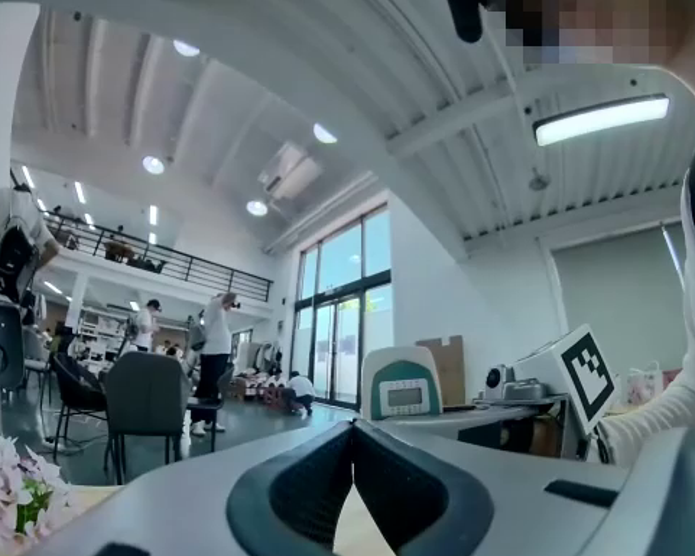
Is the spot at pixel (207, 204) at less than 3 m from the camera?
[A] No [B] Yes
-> [A] No
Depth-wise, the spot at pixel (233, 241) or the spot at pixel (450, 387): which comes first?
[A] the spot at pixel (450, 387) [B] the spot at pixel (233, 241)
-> [A] the spot at pixel (450, 387)
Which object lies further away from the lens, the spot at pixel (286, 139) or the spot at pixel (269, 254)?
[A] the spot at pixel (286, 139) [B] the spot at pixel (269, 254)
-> [B] the spot at pixel (269, 254)
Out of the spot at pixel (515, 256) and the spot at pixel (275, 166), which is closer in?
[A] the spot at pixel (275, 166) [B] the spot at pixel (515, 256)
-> [B] the spot at pixel (515, 256)
